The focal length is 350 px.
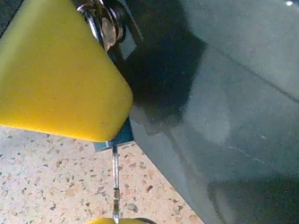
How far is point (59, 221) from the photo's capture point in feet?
0.569

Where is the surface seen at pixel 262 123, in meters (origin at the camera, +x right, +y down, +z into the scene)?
(0.022, 0.002, 0.070)

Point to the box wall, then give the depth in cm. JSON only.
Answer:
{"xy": [255, 113], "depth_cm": 7.1}

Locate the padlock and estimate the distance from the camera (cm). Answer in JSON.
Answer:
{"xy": [117, 141], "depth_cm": 9.8}

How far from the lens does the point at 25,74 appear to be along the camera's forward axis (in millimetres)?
71

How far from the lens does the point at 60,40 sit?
0.244 feet

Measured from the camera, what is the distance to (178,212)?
0.514 feet

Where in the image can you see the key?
(116, 188)

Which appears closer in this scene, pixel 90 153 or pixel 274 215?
pixel 274 215

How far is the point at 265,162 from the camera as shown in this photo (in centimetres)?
7.4

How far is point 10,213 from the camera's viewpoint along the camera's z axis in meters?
0.186

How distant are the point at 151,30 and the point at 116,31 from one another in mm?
14

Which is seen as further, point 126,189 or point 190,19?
point 126,189

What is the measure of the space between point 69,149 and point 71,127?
0.387 ft

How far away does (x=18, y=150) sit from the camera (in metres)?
0.210

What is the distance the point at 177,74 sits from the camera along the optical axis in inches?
3.54

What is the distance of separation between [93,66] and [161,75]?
0.074ft

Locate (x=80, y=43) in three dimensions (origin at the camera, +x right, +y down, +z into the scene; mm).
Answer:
(-16, -16, 78)

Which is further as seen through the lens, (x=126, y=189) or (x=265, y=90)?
(x=126, y=189)
